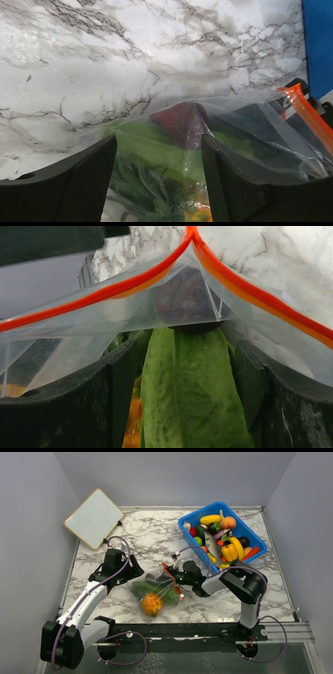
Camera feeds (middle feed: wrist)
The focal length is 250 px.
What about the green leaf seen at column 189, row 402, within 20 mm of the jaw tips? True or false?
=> False.
